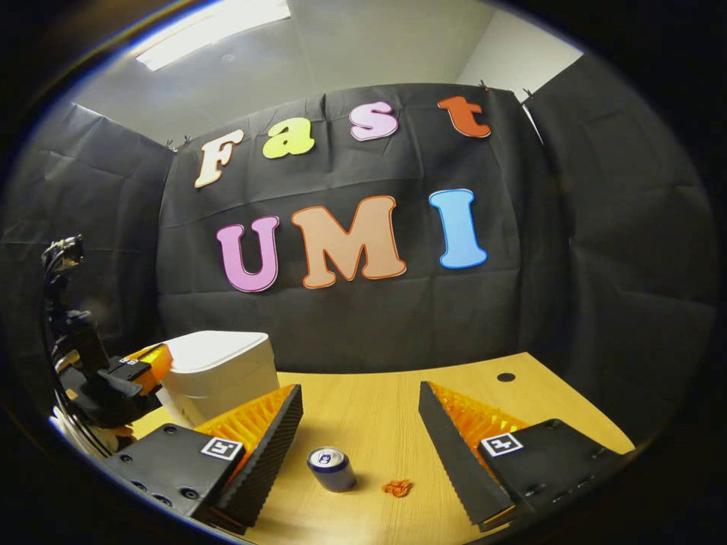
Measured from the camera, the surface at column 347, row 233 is 847 millimetres away.
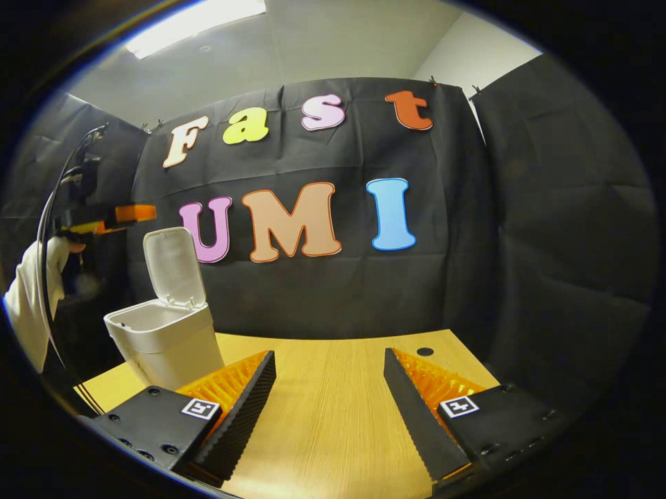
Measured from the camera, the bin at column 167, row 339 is 280 millimetres away.
